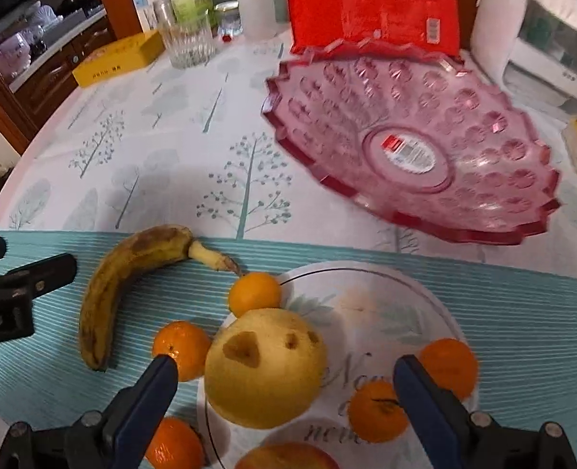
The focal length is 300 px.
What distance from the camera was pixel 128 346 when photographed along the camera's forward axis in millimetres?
193

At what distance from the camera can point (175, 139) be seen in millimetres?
307

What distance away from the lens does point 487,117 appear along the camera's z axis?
256mm

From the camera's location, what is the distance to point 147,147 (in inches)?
12.04

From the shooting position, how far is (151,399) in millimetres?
80

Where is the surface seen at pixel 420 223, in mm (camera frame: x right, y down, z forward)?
(75, -8, 155)

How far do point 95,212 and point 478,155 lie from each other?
16.15 inches

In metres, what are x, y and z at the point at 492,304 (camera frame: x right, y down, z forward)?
(0.170, 0.052, 0.195)

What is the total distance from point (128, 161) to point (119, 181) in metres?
0.031

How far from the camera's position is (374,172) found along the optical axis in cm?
26.2

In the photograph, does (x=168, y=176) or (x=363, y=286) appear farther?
(x=168, y=176)

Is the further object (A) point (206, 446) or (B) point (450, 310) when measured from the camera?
(B) point (450, 310)

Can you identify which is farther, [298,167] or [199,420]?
[298,167]

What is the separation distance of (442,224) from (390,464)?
16.3 cm

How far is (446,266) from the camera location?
0.703 ft

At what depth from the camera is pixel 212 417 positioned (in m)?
0.167

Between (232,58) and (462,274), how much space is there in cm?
43.7

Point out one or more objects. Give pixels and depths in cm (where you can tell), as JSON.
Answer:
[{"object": "yellow pear", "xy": [265, 367], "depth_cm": 13.3}, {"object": "drinking glass", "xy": [188, 40]}, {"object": "red packet", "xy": [375, 8]}, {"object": "empty pink glass bowl", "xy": [518, 229]}, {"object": "white plate", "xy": [409, 295], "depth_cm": 20.4}]
